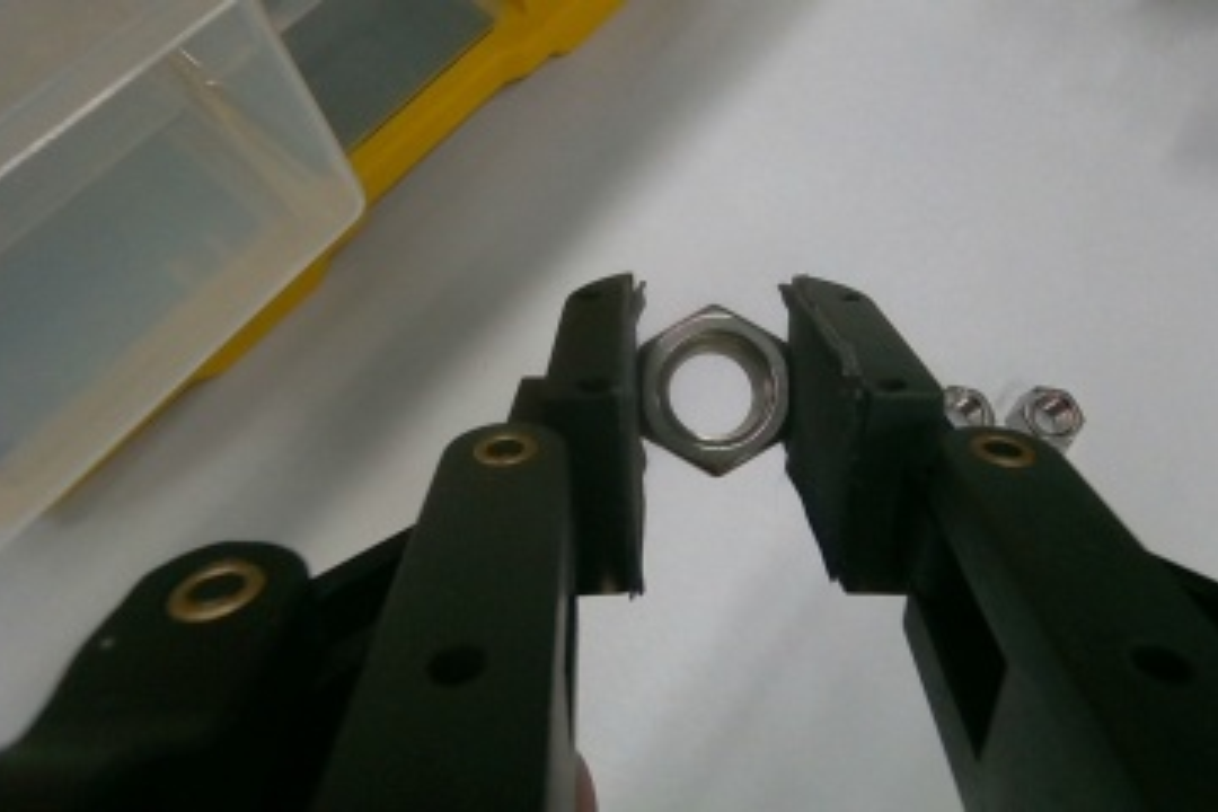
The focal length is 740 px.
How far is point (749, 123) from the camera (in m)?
0.31
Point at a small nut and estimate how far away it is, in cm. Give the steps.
Pixel: (1047, 414)
Edges: (1019, 401), (1081, 428)
Size in pixels = √((1081 − 1019)² + (428 − 401)²) = 68 px
Physical size ≈ 2.4 cm
Depth = focal length × physical size ÷ size in pixels = 740 × 2.4 ÷ 68 = 26.1 cm
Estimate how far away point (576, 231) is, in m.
0.29
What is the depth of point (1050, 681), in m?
0.06
